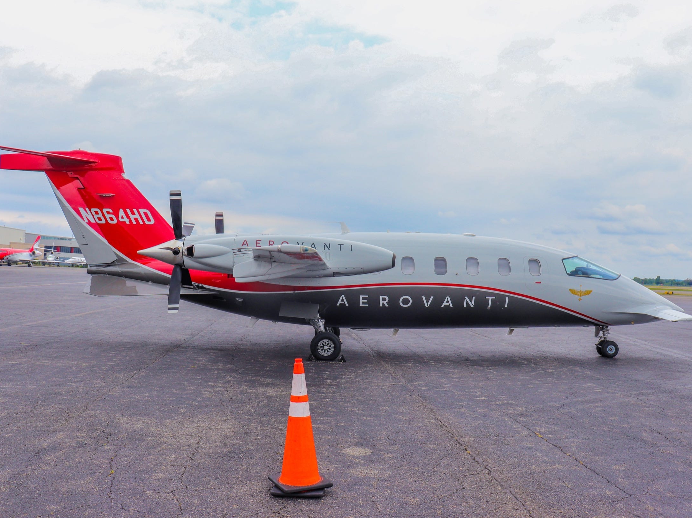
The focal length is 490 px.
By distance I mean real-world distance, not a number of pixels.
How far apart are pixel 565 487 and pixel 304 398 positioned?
2.77 meters

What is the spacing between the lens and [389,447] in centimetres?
593

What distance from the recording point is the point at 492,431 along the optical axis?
6655 mm

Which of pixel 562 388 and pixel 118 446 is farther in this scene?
pixel 562 388

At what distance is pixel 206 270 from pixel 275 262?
1.61m

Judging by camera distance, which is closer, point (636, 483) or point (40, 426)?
point (636, 483)

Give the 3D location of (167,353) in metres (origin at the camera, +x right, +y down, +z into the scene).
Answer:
(-4.47, 2.37, 12.34)

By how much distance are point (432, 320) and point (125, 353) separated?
25.3 feet

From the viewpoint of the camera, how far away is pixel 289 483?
4.66 metres

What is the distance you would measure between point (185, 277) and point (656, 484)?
1049 cm

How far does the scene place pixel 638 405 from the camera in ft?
27.3

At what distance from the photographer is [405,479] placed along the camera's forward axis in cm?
501

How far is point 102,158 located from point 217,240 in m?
4.24

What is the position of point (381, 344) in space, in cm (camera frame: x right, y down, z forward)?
(109, 264, 1503)

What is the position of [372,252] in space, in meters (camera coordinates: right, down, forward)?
(0.61, -0.14, 11.36)

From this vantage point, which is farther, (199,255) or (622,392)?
(199,255)

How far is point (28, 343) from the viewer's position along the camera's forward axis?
13.1m

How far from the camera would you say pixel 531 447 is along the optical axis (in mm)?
6064

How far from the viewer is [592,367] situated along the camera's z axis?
39.2 feet

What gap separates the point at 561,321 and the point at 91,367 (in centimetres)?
1156

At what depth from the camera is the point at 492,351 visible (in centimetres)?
1419

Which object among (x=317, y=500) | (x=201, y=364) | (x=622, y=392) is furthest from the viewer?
(x=201, y=364)

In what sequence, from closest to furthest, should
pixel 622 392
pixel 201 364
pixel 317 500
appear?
pixel 317 500
pixel 622 392
pixel 201 364
